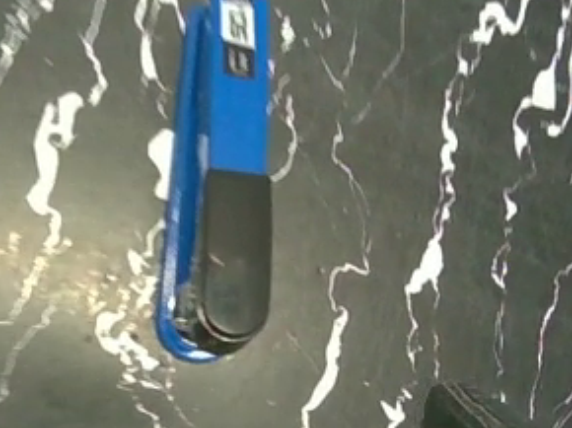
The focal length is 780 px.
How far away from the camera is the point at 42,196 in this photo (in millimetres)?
321

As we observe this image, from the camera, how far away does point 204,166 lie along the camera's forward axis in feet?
0.961

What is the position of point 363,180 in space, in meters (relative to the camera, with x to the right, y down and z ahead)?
(0.035, -0.015, 0.366)

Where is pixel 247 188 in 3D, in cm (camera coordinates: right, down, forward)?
(-1.5, -0.9, 29.2)

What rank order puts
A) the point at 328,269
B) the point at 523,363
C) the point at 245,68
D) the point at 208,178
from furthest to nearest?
the point at 523,363
the point at 328,269
the point at 245,68
the point at 208,178

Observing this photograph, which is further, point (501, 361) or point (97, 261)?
point (501, 361)

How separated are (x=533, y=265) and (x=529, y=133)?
6.5cm

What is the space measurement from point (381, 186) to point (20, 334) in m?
0.175

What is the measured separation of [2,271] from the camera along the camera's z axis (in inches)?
12.29

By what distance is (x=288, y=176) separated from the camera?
355 mm

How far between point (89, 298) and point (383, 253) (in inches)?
5.34

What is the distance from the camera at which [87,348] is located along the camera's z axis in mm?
318

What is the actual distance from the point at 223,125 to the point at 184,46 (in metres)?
0.065

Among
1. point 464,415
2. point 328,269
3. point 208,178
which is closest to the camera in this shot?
point 464,415

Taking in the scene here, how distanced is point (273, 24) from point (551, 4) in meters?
0.147

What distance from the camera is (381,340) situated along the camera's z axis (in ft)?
1.174

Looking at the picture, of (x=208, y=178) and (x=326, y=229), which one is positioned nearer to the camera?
(x=208, y=178)

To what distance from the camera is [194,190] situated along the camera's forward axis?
1.007ft

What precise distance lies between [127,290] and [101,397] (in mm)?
46

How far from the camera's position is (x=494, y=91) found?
0.392 metres

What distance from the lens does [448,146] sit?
0.381m

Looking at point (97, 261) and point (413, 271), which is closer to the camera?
point (97, 261)

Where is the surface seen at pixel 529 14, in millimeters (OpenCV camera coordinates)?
(120, -97, 404)
